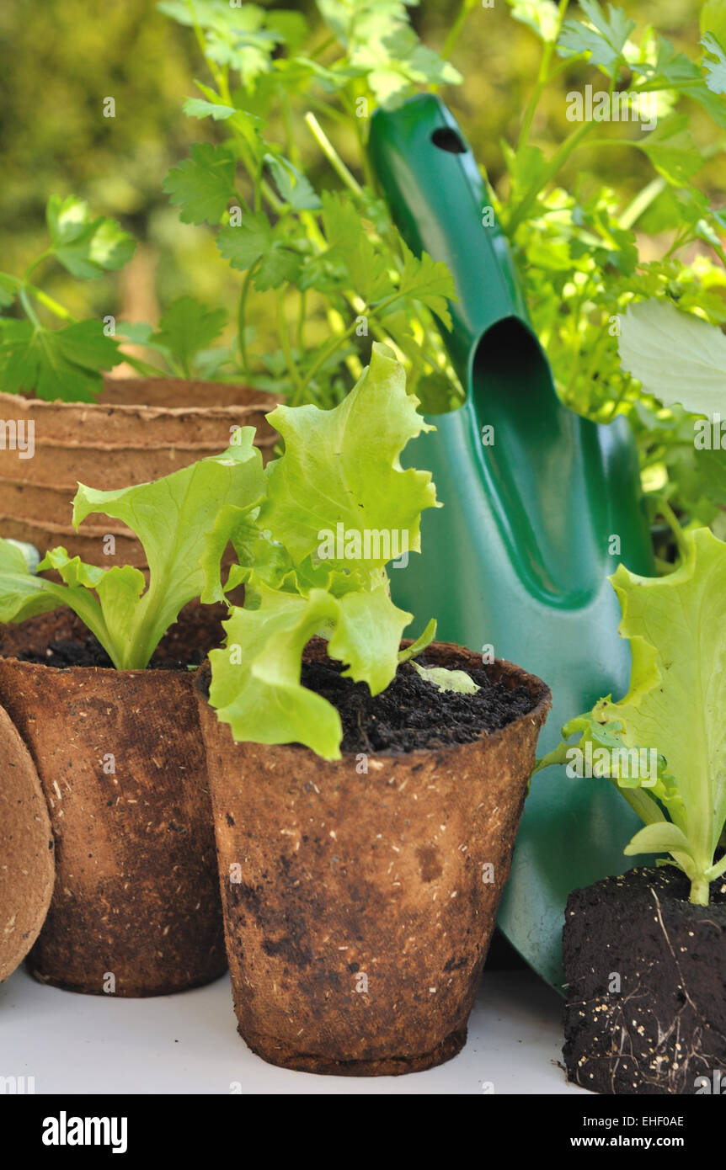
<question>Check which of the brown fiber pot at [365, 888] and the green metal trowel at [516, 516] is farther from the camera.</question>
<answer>the green metal trowel</answer>
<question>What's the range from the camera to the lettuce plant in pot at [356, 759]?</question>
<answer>approximately 35.6 cm</answer>
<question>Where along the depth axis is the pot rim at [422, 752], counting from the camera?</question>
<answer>approximately 35.8 cm</answer>
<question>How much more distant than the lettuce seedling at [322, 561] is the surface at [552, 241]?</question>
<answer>approximately 13.4 cm</answer>
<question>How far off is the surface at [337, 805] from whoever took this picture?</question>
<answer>approximately 36.1 cm</answer>
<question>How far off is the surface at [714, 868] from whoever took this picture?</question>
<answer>approximately 38.5 cm</answer>
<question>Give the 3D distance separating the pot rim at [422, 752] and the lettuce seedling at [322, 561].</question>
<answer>approximately 5.4 cm</answer>
